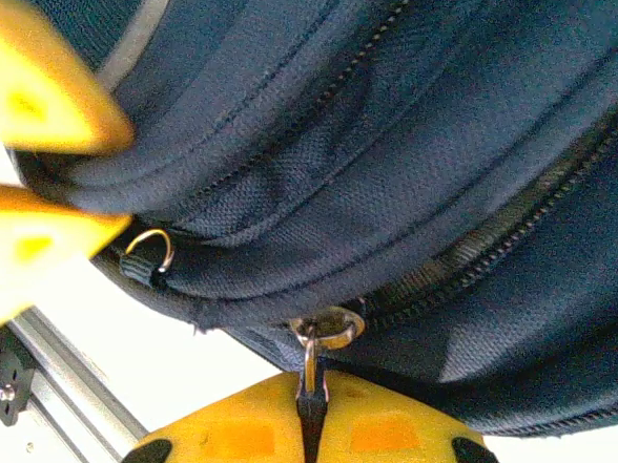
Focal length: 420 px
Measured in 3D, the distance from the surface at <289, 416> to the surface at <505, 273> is 1.9 inches.
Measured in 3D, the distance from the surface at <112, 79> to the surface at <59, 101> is 1.7 inches.
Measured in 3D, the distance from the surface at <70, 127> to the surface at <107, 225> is 0.7 inches.
